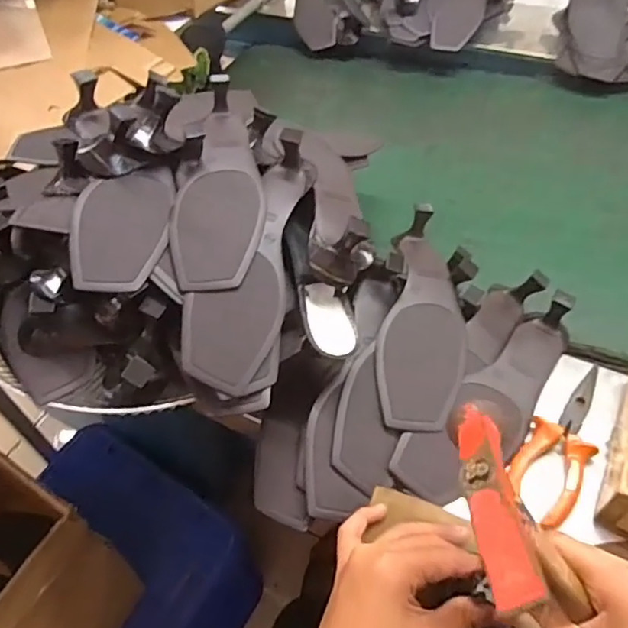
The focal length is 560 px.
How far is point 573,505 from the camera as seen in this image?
468 mm

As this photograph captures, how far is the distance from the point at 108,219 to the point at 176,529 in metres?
0.654

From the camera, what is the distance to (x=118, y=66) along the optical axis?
2.622ft

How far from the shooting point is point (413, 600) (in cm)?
36.5

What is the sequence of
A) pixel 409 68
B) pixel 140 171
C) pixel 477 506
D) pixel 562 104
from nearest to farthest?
pixel 477 506 → pixel 140 171 → pixel 562 104 → pixel 409 68

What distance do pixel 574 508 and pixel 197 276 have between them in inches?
14.19

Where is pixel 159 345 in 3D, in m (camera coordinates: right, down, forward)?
(-0.136, 0.025, 0.480)

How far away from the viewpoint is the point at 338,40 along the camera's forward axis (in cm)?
103.1

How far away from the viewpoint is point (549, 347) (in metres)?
0.571

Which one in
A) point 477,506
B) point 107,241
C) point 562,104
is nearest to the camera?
point 477,506

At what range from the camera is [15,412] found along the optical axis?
3.318 feet

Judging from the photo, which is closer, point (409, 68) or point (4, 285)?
point (4, 285)

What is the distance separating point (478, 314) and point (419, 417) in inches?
5.43

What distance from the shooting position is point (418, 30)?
3.080 feet

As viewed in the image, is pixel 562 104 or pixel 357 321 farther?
pixel 562 104

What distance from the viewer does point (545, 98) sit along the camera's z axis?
896mm

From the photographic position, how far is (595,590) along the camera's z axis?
31.9cm

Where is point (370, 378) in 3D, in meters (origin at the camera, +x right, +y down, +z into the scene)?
(0.049, 0.056, 0.519)

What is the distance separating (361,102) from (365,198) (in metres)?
0.265

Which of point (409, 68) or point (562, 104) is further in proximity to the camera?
point (409, 68)

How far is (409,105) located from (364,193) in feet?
0.890

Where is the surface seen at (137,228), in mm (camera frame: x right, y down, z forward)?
(-154, -76, 467)

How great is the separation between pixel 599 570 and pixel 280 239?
1.054 feet
